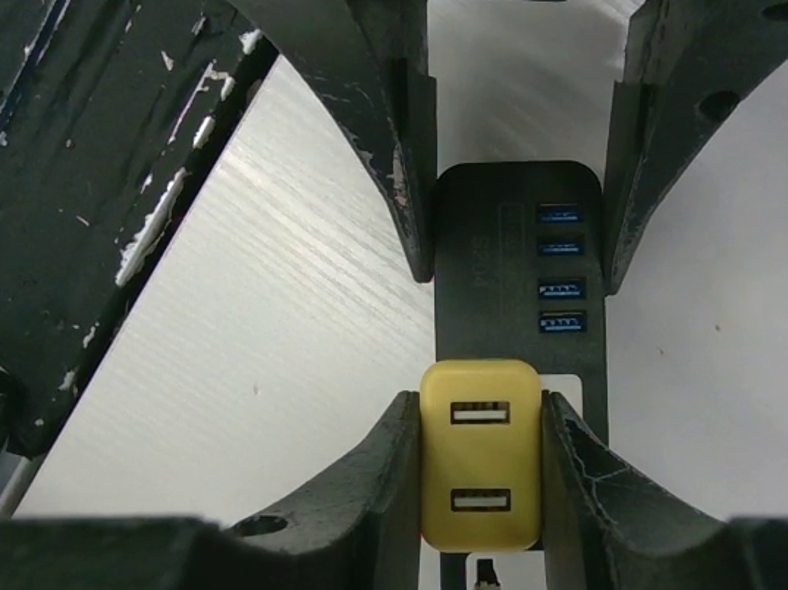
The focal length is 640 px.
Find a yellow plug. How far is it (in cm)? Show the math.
Pixel: (477, 394)
Opposite edges: (481, 360), (481, 551)
Size in the image = 551 - 360 = 191 px
Real size ≈ 4.0 cm
Depth = focal length × real size / size in the image = 640 × 4.0 / 191 = 13.4 cm
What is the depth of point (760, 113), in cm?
20.4
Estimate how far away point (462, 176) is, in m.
0.181
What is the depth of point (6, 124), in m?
0.211
